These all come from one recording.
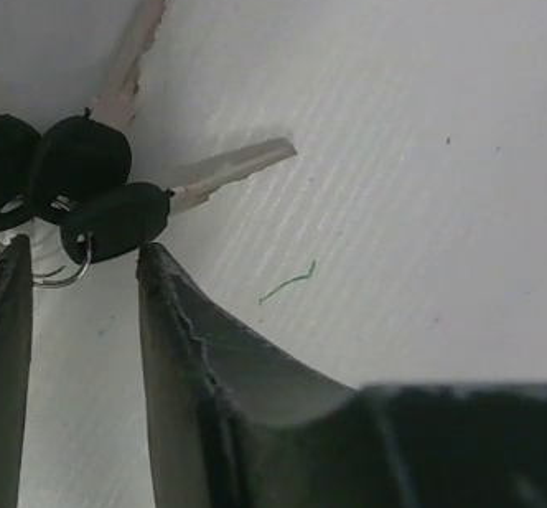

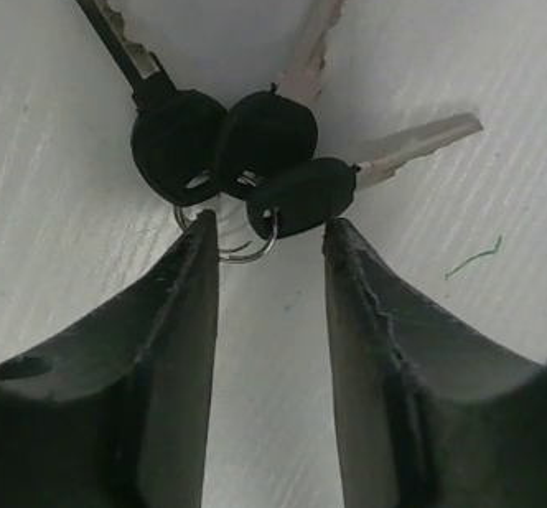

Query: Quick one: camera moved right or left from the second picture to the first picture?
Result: Right.
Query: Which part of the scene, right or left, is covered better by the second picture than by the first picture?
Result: Left.
